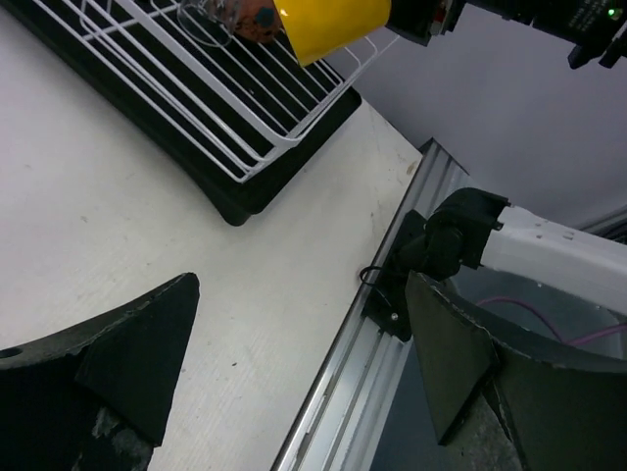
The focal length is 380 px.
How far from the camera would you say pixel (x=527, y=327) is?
61.7 centimeters.
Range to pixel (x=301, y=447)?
36.0 centimeters.
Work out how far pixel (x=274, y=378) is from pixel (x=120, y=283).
16.9 centimeters.
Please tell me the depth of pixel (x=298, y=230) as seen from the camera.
46.4 centimeters.
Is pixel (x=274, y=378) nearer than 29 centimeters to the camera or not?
No.
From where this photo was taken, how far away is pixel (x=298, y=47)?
29.4 centimeters.
